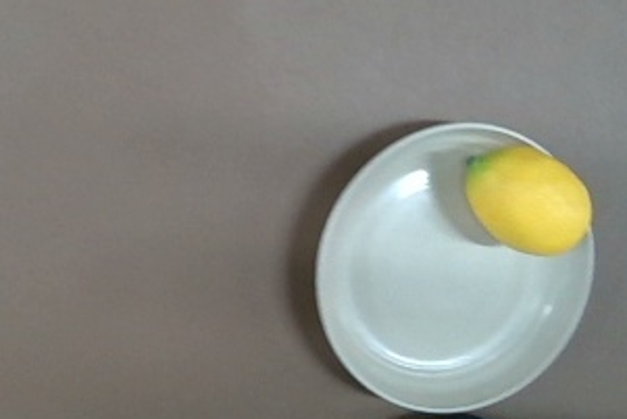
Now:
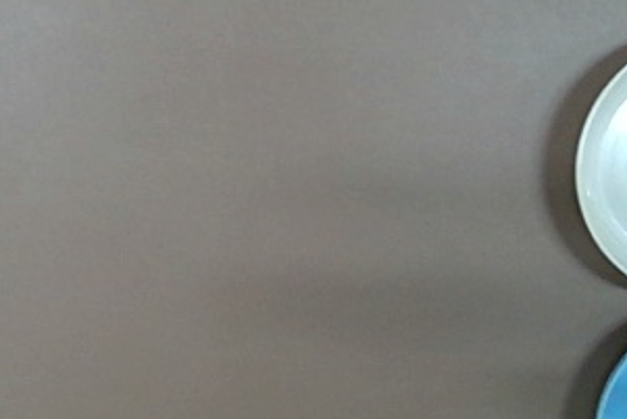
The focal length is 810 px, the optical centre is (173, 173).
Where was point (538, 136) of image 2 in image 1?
[283, 222]
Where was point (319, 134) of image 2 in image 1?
[29, 204]
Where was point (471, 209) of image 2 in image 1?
[202, 300]
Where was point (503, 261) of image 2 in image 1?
[234, 360]
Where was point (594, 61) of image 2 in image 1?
[350, 143]
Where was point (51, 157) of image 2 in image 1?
out of view
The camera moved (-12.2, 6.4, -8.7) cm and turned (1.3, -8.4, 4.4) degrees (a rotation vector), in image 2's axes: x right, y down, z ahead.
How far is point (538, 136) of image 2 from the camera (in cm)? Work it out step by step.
Match in image 1: (283, 222)
Lens distortion: small
Without the rotation = (283, 222) rotated by (-1.3, 8.4, -4.4) degrees = (412, 229)
Shift in x = 412 - 538 = -126 px
Pixels from centre = 412 - 173 = 239 px
Depth = (focal length × move right - pixels from centre × move ahead) / shift = (810 × (-12.2) - 239 × (-8.7)) / (-126) = (-9882 - (-2079.3)) / (-126) = -7802.7 / (-126) = 61.9 cm
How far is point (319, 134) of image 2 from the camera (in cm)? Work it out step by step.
Match in image 1: (29, 204)
Lens distortion: small
Without the rotation = (29, 204) rotated by (-1.3, 8.4, -4.4) degrees = (152, 228)
Shift in x = 152 - 319 = -167 px
Pixels from centre = 152 - 173 = -21 px
Depth = (focal length × move right - pixels from centre × move ahead) / shift = (810 × (-12.2) - (-21) × (-8.7)) / (-167) = (-9882 - 182.7) / (-167) = -10064.7 / (-167) = 60.3 cm
